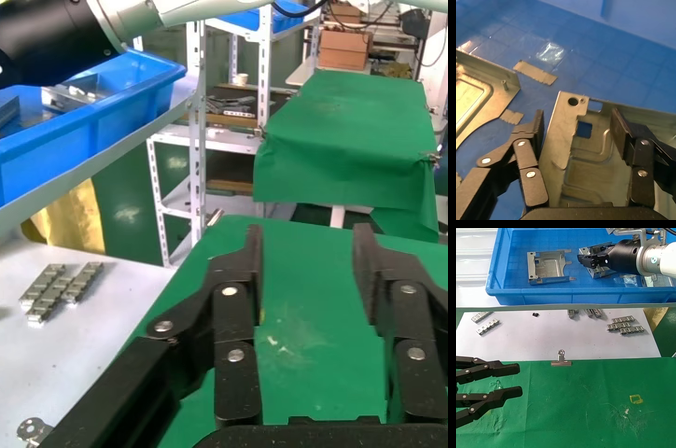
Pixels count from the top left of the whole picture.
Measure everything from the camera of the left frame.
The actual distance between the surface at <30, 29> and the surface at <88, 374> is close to 41.6 centimetres.
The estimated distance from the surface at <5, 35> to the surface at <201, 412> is 36.9 centimetres.
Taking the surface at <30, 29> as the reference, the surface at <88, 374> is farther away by 21.7 centimetres.
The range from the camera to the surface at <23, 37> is 34.6 centimetres.
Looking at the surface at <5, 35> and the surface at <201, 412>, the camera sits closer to the surface at <5, 35>.
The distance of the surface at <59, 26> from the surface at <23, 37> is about 2.9 centimetres.
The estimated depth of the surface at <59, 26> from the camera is 34.8 centimetres.
